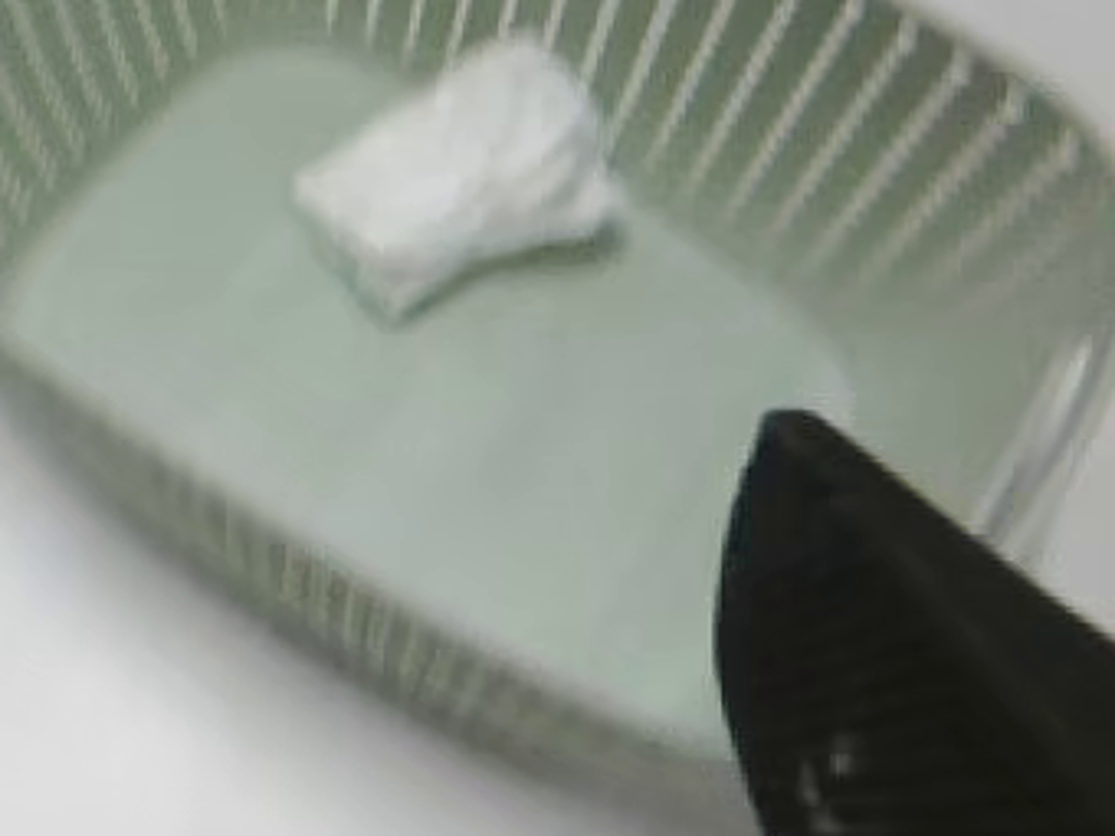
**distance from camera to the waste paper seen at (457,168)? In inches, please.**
Depth: 13 in.

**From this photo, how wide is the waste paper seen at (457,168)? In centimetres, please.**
Somewhere near 4 cm.

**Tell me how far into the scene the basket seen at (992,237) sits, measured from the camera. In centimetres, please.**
I'd estimate 29 cm.

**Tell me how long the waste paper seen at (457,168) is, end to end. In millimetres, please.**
It comes to about 63 mm.

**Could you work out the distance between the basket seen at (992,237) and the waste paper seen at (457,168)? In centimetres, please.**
~10 cm

